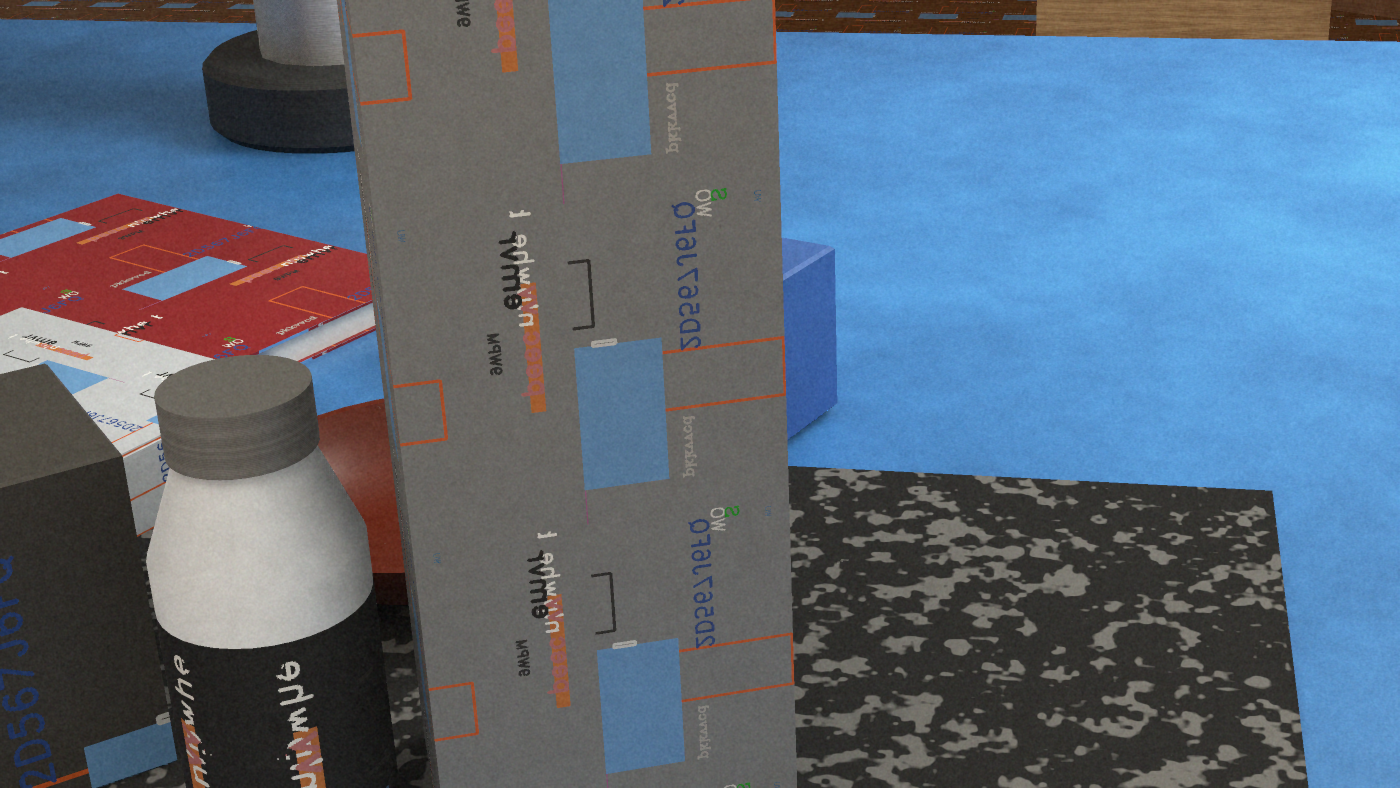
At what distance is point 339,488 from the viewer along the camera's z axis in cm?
39.7

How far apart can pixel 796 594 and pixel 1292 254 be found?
1.025 feet

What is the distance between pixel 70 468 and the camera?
43.1 centimetres

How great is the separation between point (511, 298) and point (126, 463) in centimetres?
24.6

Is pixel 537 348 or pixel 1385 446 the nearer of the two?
pixel 537 348

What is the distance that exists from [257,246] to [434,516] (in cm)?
42.2

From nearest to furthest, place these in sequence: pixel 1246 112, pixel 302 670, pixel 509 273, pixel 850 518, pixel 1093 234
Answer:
pixel 509 273 < pixel 302 670 < pixel 850 518 < pixel 1093 234 < pixel 1246 112

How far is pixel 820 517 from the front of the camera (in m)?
0.568

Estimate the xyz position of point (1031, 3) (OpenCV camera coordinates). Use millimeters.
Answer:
(702, -827, 4222)

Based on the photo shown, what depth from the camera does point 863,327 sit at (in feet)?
2.298

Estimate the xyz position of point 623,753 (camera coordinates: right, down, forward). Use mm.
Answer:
(-16, 73, 404)

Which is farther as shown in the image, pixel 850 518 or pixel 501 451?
pixel 850 518

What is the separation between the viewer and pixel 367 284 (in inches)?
28.65

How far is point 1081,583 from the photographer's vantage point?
52.7 cm

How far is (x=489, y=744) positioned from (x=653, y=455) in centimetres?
6.9

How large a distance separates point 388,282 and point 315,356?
0.351m

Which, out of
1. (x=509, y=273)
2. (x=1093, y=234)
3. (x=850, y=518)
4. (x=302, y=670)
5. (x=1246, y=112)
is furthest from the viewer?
(x=1246, y=112)

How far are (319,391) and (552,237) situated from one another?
330 millimetres

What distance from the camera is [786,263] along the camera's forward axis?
1.972 feet

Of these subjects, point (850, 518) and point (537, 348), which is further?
point (850, 518)

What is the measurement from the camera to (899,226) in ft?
2.608

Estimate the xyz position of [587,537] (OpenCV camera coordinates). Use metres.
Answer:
(-0.022, 0.028, 0.383)

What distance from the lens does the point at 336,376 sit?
68.1cm
